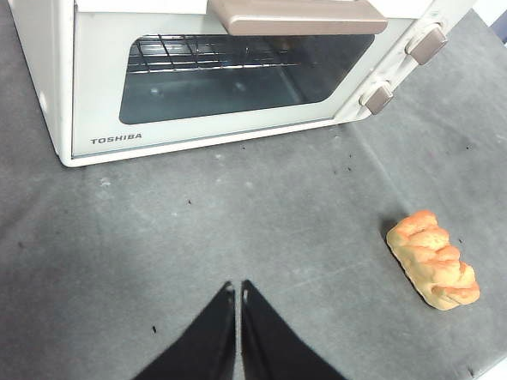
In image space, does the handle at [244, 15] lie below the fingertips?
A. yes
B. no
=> B.
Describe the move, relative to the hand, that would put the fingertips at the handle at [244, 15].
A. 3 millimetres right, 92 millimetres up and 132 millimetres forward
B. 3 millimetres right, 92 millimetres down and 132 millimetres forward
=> A.
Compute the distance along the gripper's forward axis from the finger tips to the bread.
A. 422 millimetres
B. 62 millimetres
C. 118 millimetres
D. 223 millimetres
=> D.
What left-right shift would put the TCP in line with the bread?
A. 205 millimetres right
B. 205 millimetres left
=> A.
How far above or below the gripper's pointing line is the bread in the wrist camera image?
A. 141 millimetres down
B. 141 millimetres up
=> A.
